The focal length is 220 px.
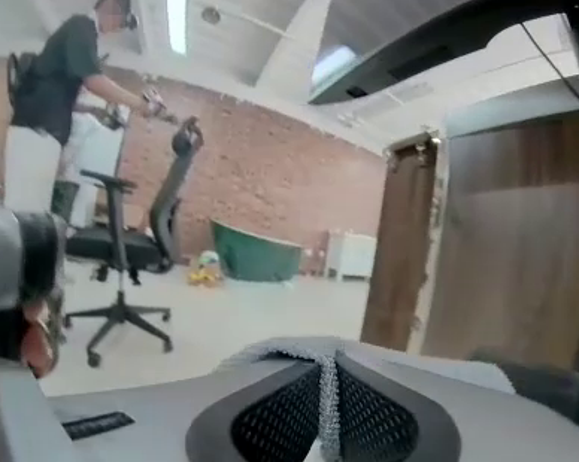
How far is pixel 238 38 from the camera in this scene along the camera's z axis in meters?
2.401

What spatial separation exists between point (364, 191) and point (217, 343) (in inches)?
157.13

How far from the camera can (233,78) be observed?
315.3cm

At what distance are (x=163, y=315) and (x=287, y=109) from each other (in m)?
3.484

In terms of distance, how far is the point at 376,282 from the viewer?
2.474 ft

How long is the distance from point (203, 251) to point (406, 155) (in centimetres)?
315.0

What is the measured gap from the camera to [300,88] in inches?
129.78

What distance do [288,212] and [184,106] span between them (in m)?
2.275

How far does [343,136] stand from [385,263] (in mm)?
3941

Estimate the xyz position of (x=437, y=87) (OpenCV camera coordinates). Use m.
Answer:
(1.815, -1.877, 2.165)

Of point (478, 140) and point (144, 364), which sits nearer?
point (478, 140)

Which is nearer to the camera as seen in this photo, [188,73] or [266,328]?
[266,328]

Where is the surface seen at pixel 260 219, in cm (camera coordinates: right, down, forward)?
(-46.5, -17.7, 360.0)

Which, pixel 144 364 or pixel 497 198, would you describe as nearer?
pixel 497 198

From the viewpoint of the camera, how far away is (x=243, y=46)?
2.560 m

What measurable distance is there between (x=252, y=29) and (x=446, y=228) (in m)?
3.154

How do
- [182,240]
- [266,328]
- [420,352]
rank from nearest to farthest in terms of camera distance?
1. [420,352]
2. [266,328]
3. [182,240]

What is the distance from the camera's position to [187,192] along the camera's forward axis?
3126 millimetres

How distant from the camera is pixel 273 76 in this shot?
3059mm

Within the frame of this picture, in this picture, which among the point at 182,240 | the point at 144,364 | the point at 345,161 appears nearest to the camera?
the point at 144,364

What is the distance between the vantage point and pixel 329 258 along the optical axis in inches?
159.82

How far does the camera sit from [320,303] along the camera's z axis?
7.827 ft

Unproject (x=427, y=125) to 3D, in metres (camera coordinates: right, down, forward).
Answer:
(2.295, -1.837, 3.154)
